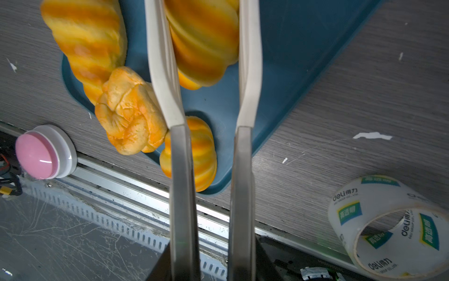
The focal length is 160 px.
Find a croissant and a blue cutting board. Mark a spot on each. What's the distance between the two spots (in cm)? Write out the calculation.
Croissant: pixel (86, 24), depth ≈ 14.9 cm
Blue cutting board: pixel (309, 29), depth ≈ 14.8 cm
Gap across the image ≈ 21.1 cm
Depth gap = 14.9 - 14.8 = 0.1 cm
Distance = √(gap across the image² + depth gap²) = √(21.1² + 0.1²) = 21.1 cm
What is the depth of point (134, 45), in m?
0.187
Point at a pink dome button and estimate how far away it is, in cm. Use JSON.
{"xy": [35, 150], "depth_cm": 23.6}
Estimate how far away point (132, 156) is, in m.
0.244
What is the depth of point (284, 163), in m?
0.196
